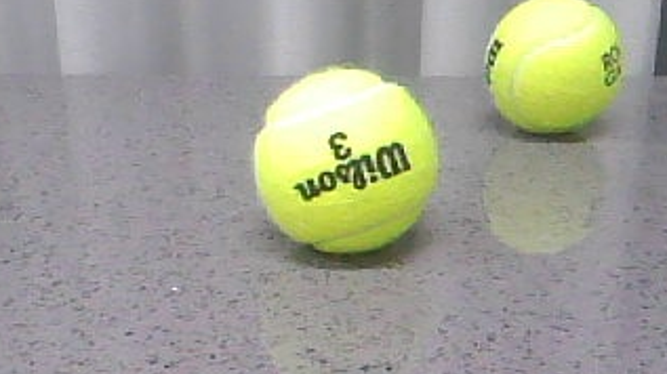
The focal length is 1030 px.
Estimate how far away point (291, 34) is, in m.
0.643
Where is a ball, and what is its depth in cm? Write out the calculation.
Pixel: (344, 150)
Opposite edges: (346, 68), (346, 253)
Size in pixels = 253 − 68 = 185 px
Physical size ≈ 6.7 cm
Depth = focal length × physical size / size in pixels = 1030 × 6.7 / 185 = 37.3 cm
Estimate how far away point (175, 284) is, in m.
0.369
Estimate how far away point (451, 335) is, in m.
0.330
